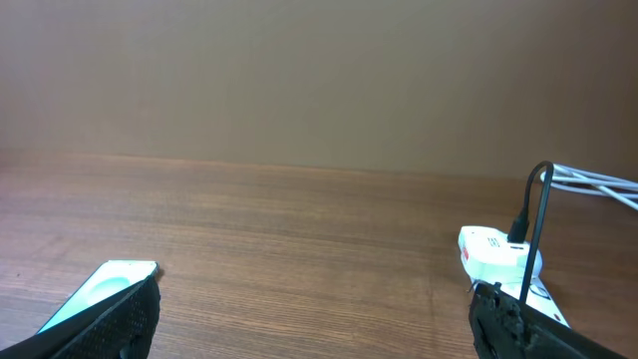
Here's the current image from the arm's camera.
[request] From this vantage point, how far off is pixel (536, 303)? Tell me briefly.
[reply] From where the picture was taken, pixel (536, 303) is about 300 mm away.
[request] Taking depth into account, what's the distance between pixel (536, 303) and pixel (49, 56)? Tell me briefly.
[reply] A string stretched from pixel (536, 303) to pixel (49, 56) would measure 882 mm.
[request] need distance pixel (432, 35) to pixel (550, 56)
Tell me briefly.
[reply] The segment joining pixel (432, 35) and pixel (550, 56) has a length of 189 mm.
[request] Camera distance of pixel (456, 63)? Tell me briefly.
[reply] In this image, the depth of pixel (456, 63) is roughly 532 mm.
